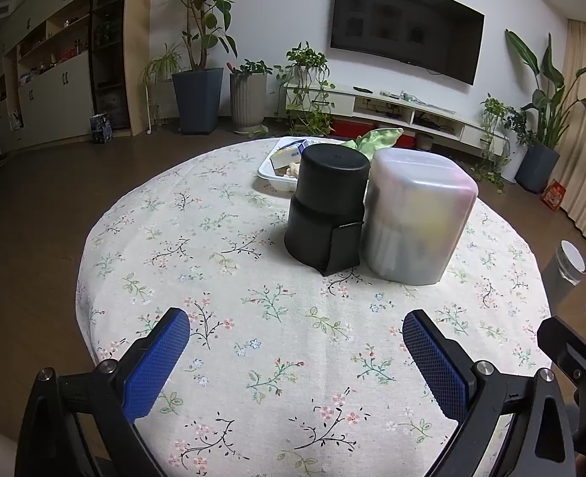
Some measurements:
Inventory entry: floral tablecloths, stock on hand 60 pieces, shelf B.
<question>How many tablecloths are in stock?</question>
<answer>60 pieces.</answer>
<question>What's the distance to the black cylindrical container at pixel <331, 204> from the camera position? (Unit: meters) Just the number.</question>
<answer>0.238</answer>
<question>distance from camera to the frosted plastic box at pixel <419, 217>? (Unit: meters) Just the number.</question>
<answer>0.218</answer>
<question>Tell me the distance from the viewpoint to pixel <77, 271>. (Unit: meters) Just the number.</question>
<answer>0.799</answer>
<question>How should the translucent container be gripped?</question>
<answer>Hold it gently by opposite sides so the plastic isn't squeezed out of shape.</answer>
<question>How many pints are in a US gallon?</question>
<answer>There are eight pints in a US gallon.</answer>
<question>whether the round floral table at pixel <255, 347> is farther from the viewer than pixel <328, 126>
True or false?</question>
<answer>false</answer>
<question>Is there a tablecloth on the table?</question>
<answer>Yes, a flowered one.</answer>
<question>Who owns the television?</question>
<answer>The photo can't tell.</answer>
